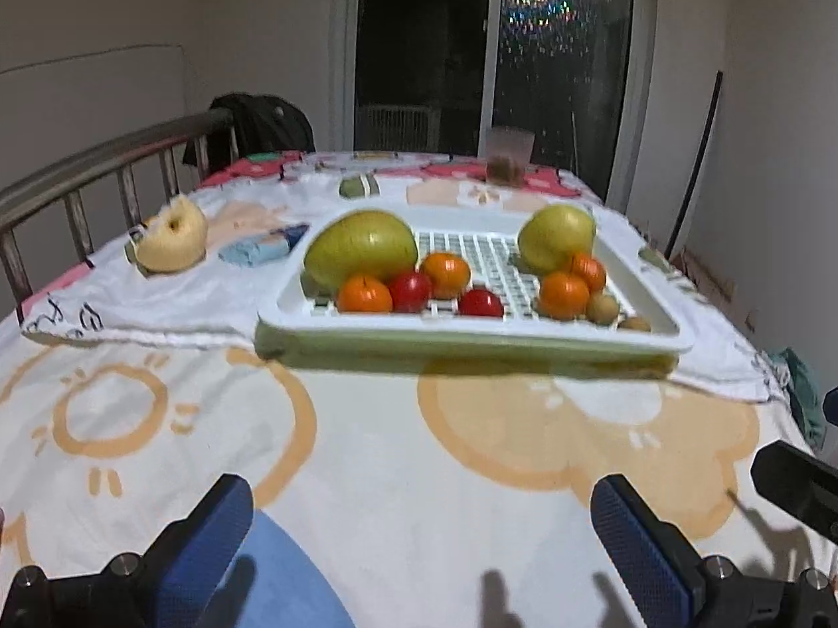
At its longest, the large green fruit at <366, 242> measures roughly 8.2 cm.
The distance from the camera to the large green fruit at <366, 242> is 27.5 cm.
